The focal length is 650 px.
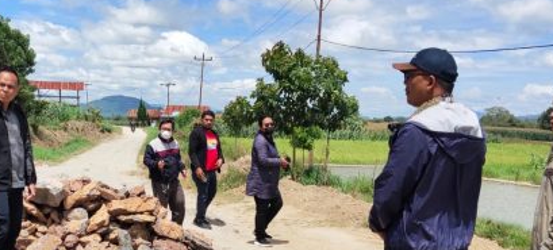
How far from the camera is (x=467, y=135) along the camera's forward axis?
286 centimetres

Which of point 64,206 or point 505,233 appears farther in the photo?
point 505,233

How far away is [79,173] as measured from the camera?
19491 mm

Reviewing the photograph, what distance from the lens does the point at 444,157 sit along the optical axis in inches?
112

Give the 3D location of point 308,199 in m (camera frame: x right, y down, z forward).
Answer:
(0.64, 1.48, 12.88)

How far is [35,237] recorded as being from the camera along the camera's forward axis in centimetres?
665

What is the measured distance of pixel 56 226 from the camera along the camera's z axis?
22.6 ft

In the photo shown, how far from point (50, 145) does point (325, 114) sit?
19.3 metres

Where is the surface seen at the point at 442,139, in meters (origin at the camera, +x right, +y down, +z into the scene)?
(0.71, 0.07, 2.83)

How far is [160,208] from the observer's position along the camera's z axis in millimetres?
7282

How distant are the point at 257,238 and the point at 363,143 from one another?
34.0m

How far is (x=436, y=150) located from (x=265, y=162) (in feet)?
19.1

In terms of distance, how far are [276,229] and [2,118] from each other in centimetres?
614

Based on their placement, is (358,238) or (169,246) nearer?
(169,246)

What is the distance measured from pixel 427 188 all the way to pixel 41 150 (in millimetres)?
23872

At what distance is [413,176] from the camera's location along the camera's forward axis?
282cm

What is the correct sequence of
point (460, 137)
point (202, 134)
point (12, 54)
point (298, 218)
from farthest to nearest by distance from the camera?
point (12, 54)
point (298, 218)
point (202, 134)
point (460, 137)

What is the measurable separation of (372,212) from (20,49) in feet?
104

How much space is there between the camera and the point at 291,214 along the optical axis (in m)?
11.8

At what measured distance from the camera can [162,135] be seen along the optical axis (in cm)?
867

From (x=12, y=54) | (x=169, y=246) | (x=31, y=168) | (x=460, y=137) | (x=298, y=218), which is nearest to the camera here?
(x=460, y=137)

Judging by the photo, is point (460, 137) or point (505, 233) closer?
point (460, 137)

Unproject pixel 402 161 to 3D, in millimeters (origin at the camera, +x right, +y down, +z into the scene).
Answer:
(535, 159, 2819)
